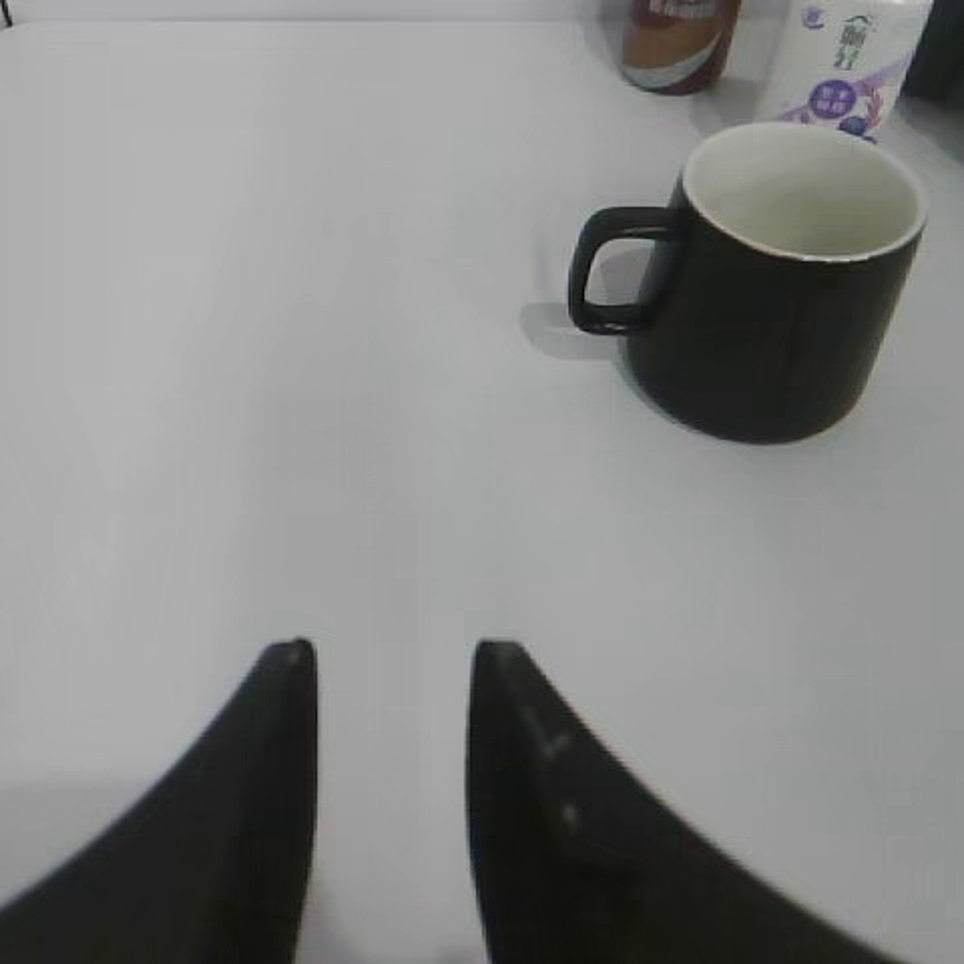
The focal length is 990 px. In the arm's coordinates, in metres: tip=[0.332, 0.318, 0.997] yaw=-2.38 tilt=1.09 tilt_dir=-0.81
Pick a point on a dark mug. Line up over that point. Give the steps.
Dark mug: at (790, 229)
Where the gripper would land: below the picture
Error right in the picture ≈ 0.158 m
Error up in the picture ≈ 0.260 m
Picture right, in the arm's axes = (cos(yaw), sin(yaw)) = (cos(-2.38), sin(-2.38)) = (-0.724, -0.690)
Picture up, in the arm's axes = (-sin(yaw), cos(yaw)) = (0.690, -0.724)
Move = error right · picture right + error up · picture up = 0.158 · (-0.724, -0.690) + 0.260 · (0.690, -0.724) = (0.065, -0.297) m
New position = tip + move = (0.332, 0.318) + (0.065, -0.297) = (0.397, 0.021) m
Distance to move = √(0.065² + (-0.297)²) = 0.304 m
Lined up before moving (within 0.02 m)? 0.304 ≥ 0.02, so no
